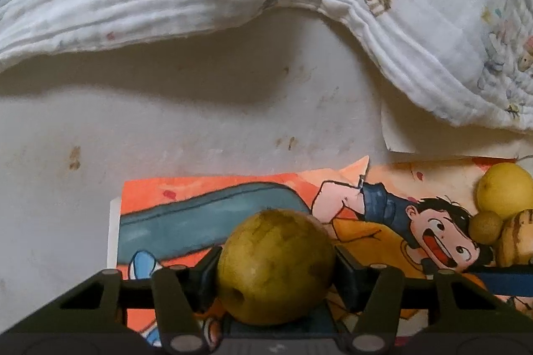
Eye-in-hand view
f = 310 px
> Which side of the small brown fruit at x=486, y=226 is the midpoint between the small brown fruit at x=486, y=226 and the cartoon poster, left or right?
Left
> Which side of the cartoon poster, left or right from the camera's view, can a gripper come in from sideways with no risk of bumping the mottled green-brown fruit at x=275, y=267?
Right
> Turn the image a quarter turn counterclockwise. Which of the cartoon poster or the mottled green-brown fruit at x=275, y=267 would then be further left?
The cartoon poster
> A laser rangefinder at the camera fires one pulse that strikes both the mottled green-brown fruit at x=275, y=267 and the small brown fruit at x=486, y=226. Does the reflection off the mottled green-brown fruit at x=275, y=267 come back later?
No
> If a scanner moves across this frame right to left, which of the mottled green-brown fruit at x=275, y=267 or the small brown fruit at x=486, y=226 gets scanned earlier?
The small brown fruit
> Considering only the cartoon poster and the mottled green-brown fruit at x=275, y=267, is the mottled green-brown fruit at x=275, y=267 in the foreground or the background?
The foreground
